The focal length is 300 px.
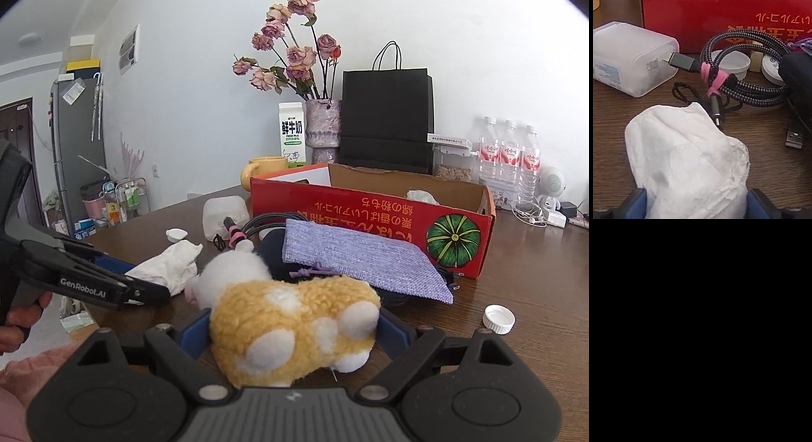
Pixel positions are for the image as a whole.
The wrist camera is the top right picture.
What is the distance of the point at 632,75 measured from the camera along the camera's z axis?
0.238m

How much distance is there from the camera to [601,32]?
0.876 feet

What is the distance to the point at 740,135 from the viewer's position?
0.717 ft

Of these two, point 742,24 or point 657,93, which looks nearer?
point 657,93

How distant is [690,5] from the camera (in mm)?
289

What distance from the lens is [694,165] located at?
0.485ft

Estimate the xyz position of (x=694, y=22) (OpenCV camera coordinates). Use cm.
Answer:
(-0.9, -8.9, 30.1)

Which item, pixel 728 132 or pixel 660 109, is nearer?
pixel 660 109

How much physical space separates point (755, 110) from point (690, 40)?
115mm

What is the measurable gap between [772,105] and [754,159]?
52 mm

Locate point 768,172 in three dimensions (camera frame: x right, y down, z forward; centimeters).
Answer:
(4.3, 4.1, 19.0)

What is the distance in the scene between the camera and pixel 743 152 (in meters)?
0.171

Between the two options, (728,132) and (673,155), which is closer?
(673,155)

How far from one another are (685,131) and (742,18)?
0.175 meters

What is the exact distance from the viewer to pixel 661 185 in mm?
140

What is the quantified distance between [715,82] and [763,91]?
37 mm

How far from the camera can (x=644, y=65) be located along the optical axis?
243 mm
